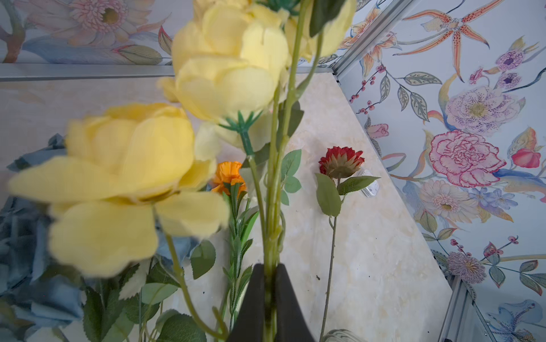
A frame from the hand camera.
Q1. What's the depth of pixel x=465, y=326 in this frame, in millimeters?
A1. Looks like 513 mm.

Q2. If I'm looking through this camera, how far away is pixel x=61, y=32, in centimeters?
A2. 25.1 cm, roughly.

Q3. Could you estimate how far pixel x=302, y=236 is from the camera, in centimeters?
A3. Approximately 36.3 cm.

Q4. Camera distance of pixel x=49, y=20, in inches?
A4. It's roughly 9.2 in from the lens.

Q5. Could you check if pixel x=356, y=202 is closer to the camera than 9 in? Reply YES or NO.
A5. NO

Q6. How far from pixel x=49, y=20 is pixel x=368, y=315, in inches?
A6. My estimate is 25.8 in.

